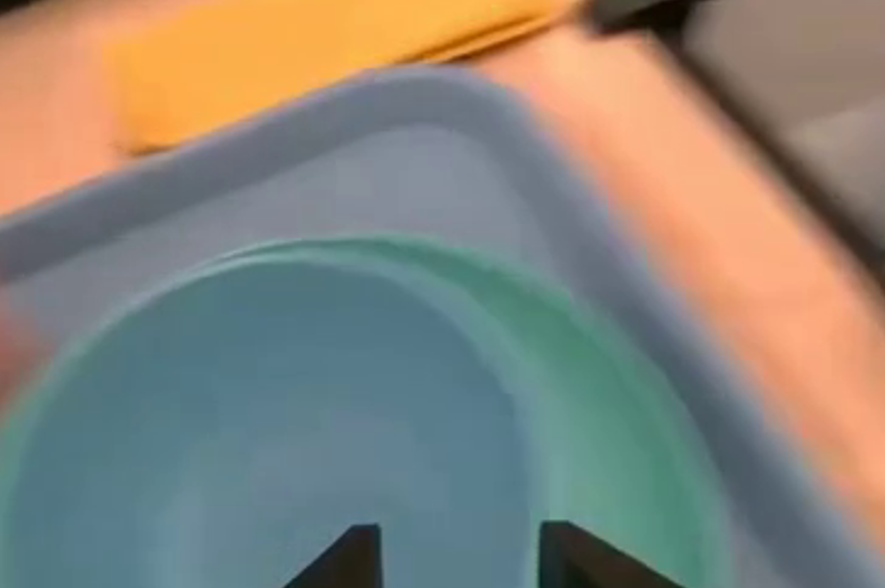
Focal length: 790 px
How far vertically does the yellow napkin at pixel (x=322, y=23) sit from the gripper's forward line, in the gripper's own frame?
That's 4.3 in up, gripper frame.

Lateral shift needed to align the end effector with the yellow napkin at pixel (x=322, y=23)?
1.7 in to the left, more or less.

What forward distance along the gripper's pointing direction separates the fingertips from the yellow napkin at pixel (x=322, y=23)?
14.6 in more.

